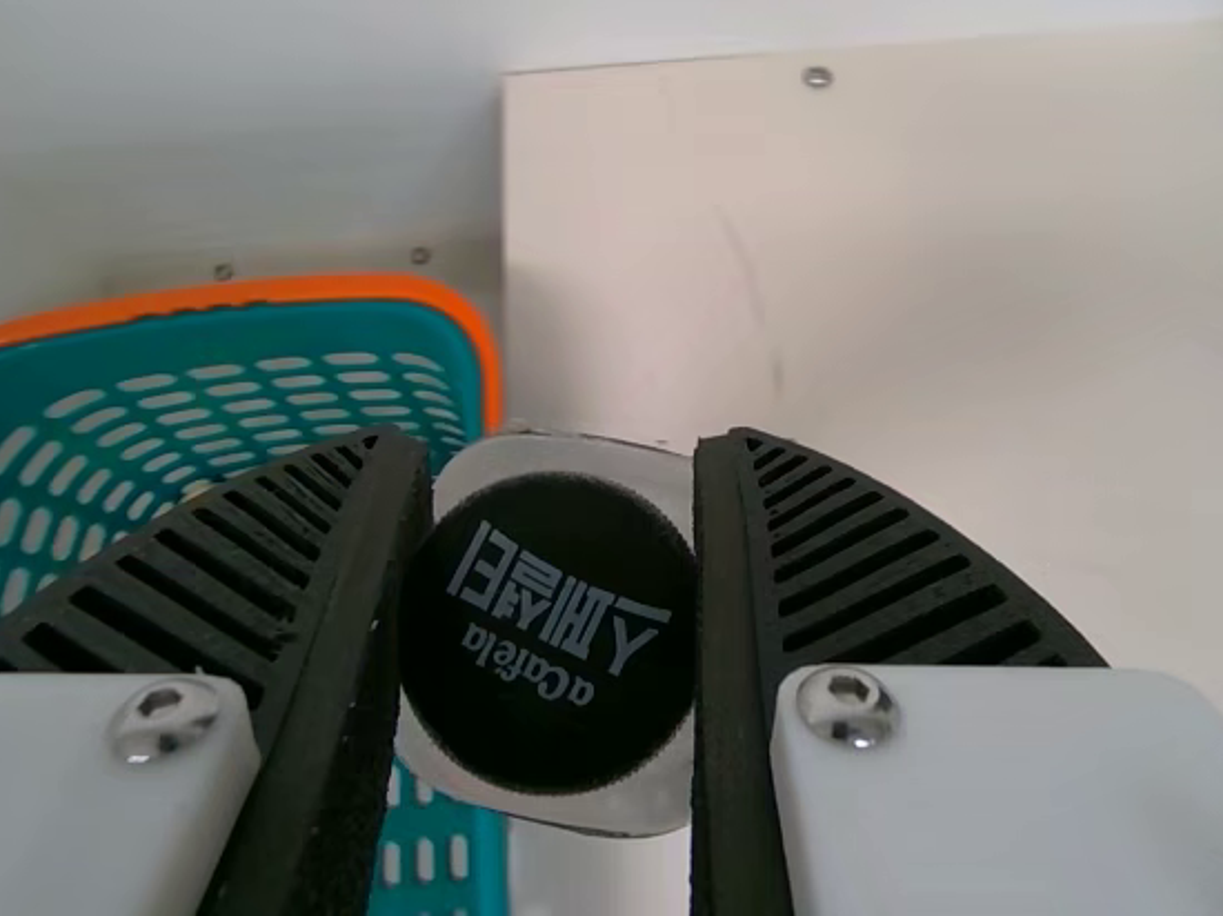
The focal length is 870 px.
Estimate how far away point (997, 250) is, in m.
0.424
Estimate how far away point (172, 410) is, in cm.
45.5
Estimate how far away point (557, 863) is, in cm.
33.1
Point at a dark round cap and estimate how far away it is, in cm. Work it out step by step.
Location: (550, 588)
Edges: (548, 474), (548, 792)
Span in the image = 792 - 474 = 318 px
Actual span ≈ 3.8 cm
Depth = focal length · actual span / span in the image = 870 · 3.8 / 318 = 10.4 cm
